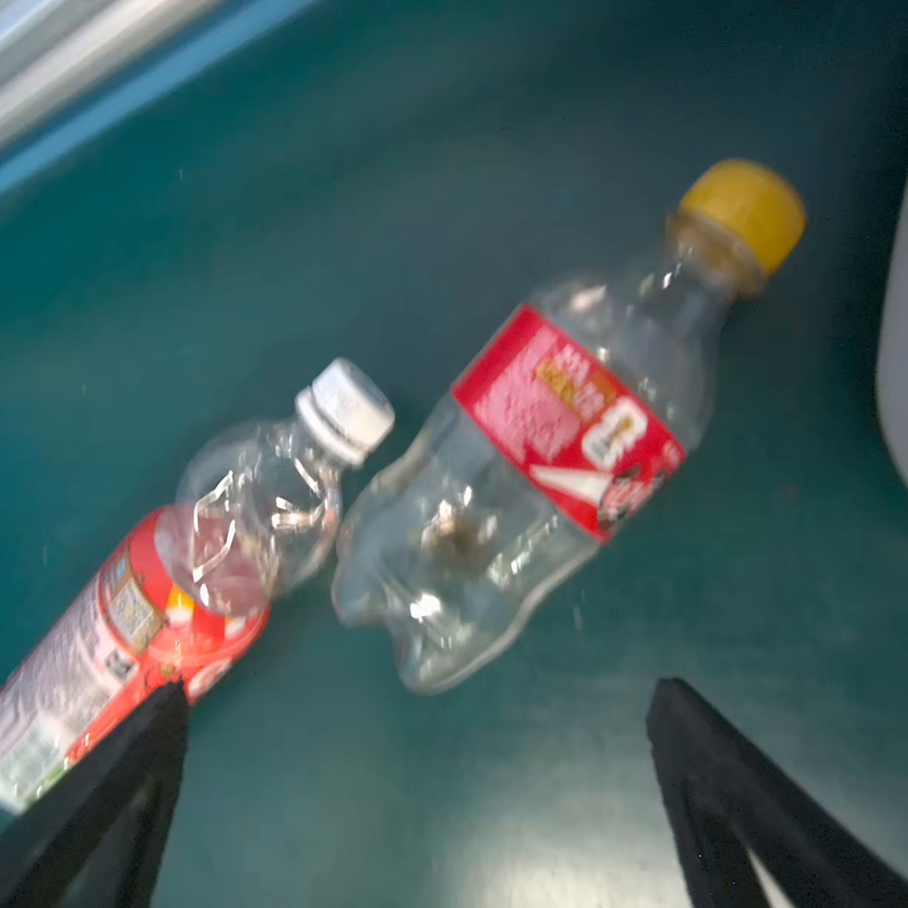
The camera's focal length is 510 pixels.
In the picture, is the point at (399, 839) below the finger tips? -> yes
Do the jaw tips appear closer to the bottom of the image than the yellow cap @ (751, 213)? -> yes
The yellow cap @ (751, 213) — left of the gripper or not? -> no
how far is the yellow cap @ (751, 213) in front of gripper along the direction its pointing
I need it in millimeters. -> 67
